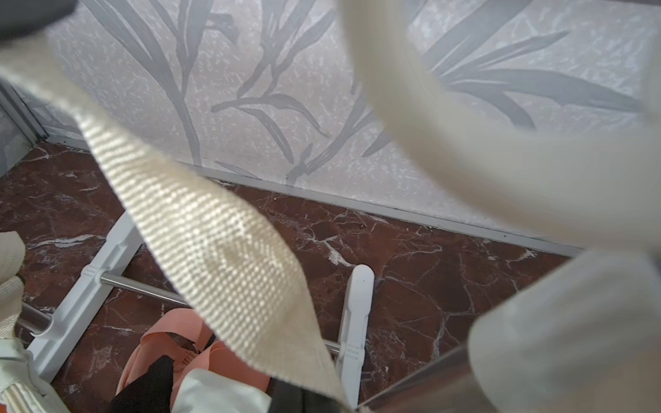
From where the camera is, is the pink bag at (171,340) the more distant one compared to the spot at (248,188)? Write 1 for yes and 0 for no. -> 0
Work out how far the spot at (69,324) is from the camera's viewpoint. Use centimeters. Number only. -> 37.4
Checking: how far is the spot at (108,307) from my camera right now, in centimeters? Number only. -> 41.9
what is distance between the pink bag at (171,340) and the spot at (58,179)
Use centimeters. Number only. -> 42.9
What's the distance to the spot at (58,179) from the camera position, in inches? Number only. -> 21.0
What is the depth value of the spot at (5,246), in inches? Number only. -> 8.8
